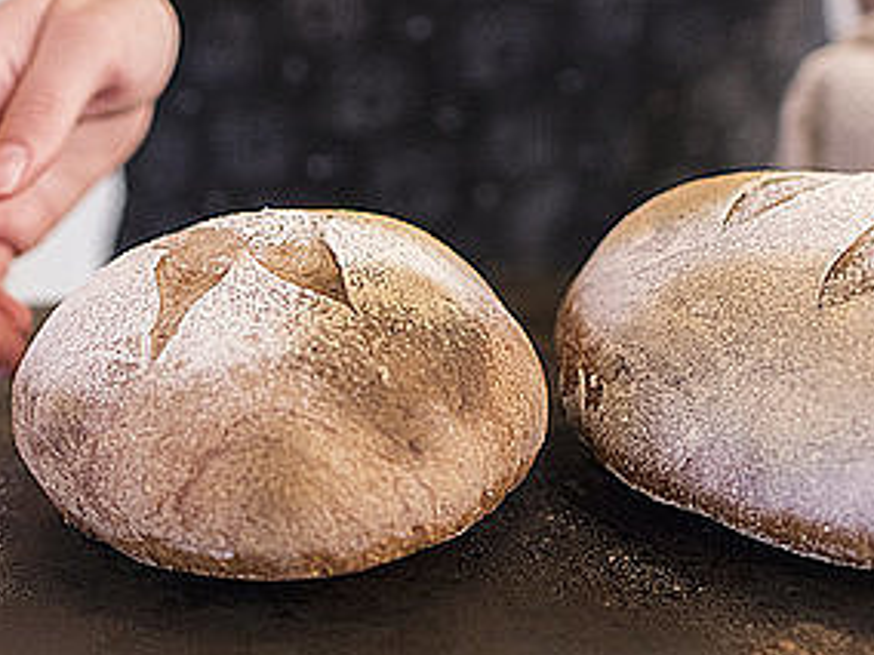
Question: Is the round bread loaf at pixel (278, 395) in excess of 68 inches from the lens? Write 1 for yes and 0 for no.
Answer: 0

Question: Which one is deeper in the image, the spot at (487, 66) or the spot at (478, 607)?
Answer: Probably the spot at (487, 66).

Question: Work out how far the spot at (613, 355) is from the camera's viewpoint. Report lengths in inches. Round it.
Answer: 36 inches from the camera.

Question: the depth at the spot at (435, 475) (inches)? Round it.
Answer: Its depth is about 33 inches.

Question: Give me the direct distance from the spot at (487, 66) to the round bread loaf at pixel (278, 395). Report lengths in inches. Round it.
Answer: roughly 23 inches

